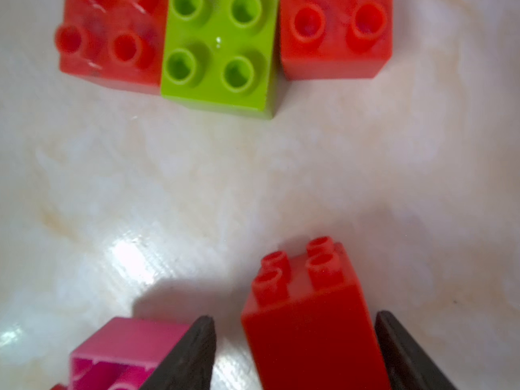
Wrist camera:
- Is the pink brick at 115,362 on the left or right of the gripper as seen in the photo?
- left
